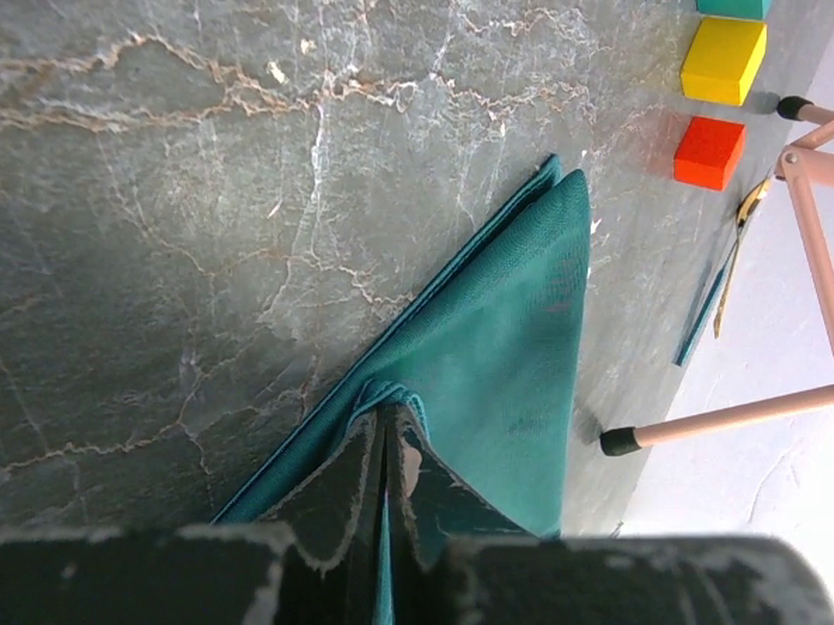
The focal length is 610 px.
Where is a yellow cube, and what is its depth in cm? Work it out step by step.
Location: (723, 59)
Endpoints: (688, 52), (758, 66)
Apparent size = √((758 - 688)² + (66 - 52)²) = 71 px
Actual size ≈ 2.9 cm
Depth = focal length · actual size / apparent size = 610 · 2.9 / 71 = 24.9 cm
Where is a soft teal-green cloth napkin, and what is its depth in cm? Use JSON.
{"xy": [471, 358], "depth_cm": 18.1}
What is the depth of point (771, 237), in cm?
74.0
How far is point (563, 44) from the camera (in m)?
0.165
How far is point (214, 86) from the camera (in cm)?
8.6
